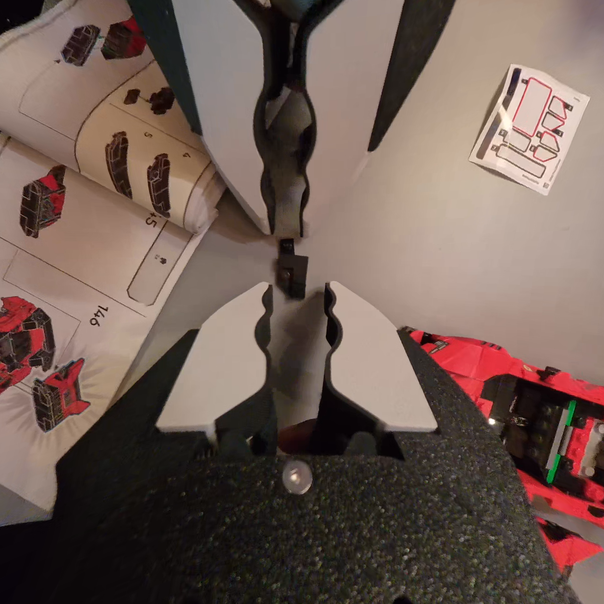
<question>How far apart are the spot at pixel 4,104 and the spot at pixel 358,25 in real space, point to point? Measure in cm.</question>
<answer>17.0</answer>
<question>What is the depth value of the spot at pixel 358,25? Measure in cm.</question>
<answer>7.3</answer>
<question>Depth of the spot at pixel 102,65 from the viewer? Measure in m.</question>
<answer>0.132</answer>
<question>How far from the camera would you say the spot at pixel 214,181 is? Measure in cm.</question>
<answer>12.9</answer>
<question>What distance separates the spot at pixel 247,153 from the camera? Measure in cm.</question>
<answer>10.3</answer>
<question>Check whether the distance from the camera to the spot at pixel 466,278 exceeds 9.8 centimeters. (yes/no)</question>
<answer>Yes</answer>
